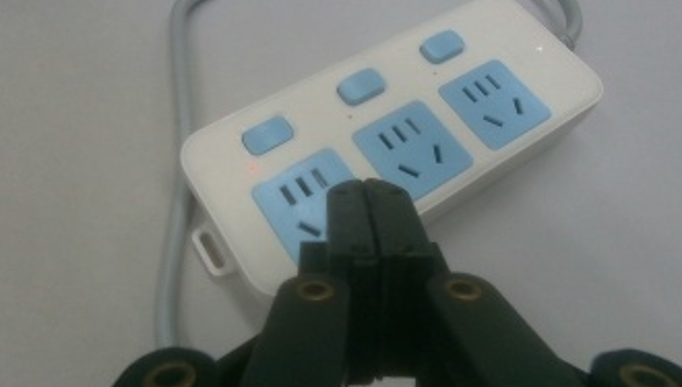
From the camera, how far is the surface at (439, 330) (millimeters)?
approx. 68 mm
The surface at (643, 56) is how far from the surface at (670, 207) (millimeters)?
approx. 89 mm
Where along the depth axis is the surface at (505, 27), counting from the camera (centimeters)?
approx. 20.0 cm
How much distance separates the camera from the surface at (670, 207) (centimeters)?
approx. 20.3 cm
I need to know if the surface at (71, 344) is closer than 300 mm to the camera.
yes
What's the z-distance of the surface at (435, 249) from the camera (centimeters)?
approx. 8.7 cm
